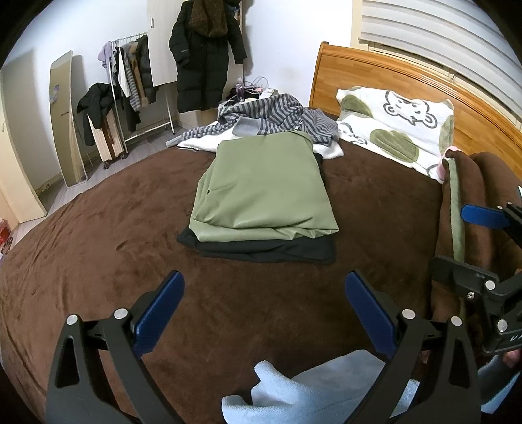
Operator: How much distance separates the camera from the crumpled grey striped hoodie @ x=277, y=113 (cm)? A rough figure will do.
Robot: Looks like 64 centimeters.
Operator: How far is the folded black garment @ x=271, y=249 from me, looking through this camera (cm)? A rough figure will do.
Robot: About 35 centimeters from the camera.
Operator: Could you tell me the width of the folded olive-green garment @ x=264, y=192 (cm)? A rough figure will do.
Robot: Somewhere near 26 centimeters.
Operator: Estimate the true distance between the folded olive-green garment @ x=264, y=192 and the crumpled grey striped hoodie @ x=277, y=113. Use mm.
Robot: Best guess: 438 millimeters.
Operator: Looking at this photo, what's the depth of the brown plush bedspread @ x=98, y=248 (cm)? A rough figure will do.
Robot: The depth is 37 centimeters.
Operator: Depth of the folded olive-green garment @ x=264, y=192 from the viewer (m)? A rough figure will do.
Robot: I'd estimate 0.35 meters.
